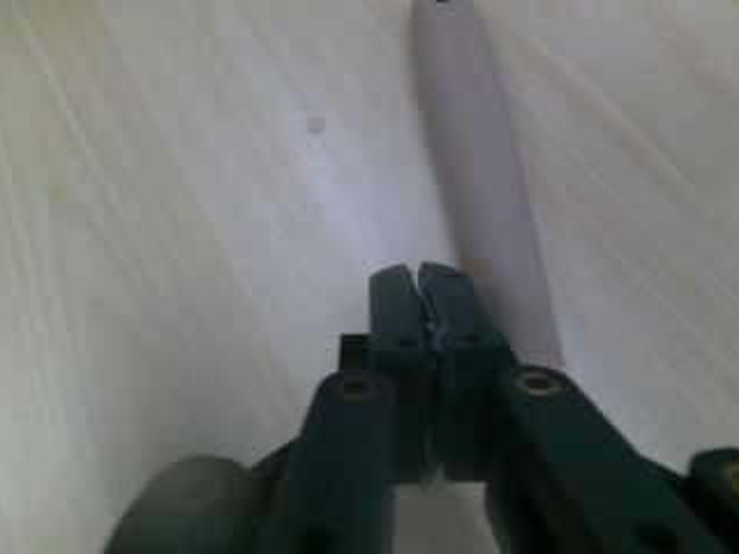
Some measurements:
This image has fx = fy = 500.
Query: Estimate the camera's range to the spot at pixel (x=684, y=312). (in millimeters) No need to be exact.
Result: 127
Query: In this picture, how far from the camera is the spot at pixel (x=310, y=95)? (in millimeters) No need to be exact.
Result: 160
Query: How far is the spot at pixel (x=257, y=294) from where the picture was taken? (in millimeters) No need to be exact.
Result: 137
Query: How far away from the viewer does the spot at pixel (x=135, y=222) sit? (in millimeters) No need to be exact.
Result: 148
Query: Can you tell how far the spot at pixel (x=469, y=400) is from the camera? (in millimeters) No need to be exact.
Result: 77
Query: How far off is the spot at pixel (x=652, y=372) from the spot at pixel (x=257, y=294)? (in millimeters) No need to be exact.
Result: 103
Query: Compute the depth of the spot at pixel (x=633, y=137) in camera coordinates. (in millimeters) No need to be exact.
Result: 145
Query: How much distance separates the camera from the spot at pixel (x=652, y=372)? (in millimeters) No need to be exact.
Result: 122
